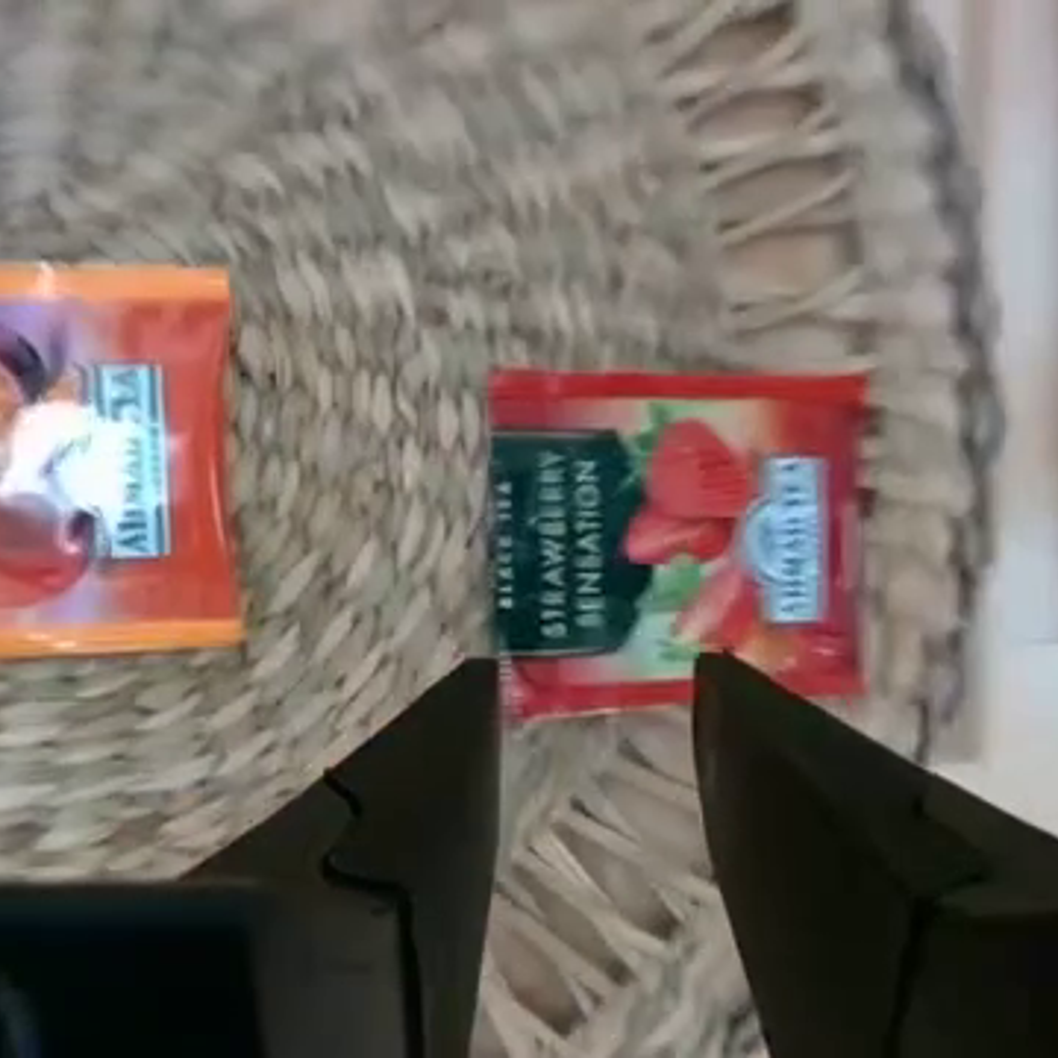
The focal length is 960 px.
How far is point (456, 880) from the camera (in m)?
0.076
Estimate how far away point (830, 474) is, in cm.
19.5
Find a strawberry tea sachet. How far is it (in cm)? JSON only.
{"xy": [671, 474], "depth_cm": 18.7}
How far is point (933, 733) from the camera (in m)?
0.203
